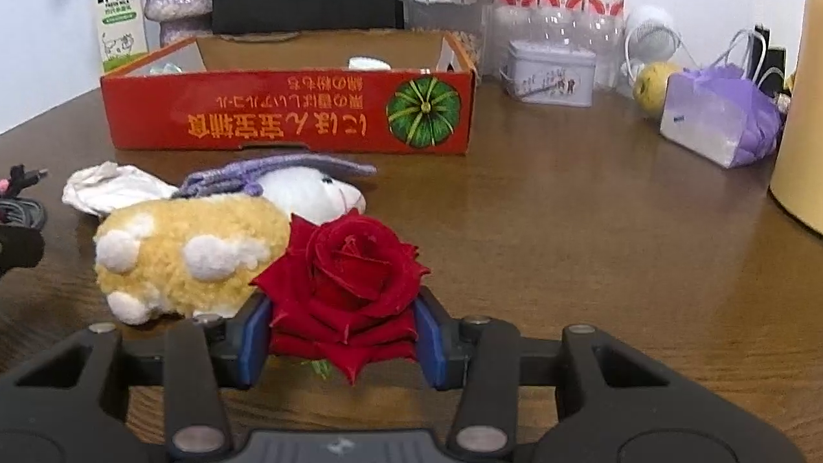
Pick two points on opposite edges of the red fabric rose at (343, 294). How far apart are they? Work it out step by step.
True span ≈ 4.3 cm
Edges: (318, 360), (373, 218)
Span in pixels = √((373 - 318)² + (360 - 218)²) = 152 px
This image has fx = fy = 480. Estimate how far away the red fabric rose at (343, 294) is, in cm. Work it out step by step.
Depth = focal length × true span / span in pixels = 480 × 4.3 / 152 = 13.6 cm
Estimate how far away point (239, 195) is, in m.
0.203
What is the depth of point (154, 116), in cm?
40.0
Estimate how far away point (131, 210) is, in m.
0.203
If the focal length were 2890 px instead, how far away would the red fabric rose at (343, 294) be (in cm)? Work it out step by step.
Depth = focal length × true span / span in pixels = 2890 × 4.3 / 152 = 81.8 cm
